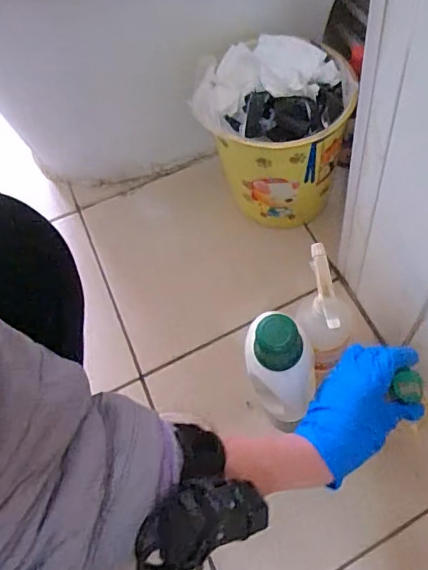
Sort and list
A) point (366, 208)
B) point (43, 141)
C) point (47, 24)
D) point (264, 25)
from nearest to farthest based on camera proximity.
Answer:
point (366, 208) < point (47, 24) < point (264, 25) < point (43, 141)

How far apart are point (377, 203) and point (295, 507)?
0.408 meters

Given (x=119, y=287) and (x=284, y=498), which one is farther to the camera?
(x=119, y=287)

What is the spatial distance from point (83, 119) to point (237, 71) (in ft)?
0.980

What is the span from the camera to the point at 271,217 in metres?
0.816

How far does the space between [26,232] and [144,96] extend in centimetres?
52.5

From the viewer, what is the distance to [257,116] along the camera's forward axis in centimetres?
65.0

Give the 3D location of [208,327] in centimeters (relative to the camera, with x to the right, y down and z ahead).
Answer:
(-0.3, 6.8, 86.8)

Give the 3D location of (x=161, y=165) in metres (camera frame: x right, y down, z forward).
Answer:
(-0.093, -0.231, 0.943)

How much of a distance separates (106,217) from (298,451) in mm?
637

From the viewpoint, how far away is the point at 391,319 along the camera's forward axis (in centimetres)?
71.1

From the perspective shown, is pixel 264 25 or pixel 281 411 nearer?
pixel 281 411

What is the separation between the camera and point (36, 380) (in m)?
0.284

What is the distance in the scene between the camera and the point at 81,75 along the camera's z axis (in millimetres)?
746

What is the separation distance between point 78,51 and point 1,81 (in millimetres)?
149

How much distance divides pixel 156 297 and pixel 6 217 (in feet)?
1.868

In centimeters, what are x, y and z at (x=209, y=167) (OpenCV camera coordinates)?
(-0.4, -23.2, 95.0)

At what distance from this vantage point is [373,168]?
51.6 cm

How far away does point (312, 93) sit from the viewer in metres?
0.644

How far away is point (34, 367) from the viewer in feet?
0.933

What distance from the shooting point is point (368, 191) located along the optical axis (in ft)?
1.822

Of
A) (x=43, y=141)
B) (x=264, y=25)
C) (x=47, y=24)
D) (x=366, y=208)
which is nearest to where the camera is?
(x=366, y=208)
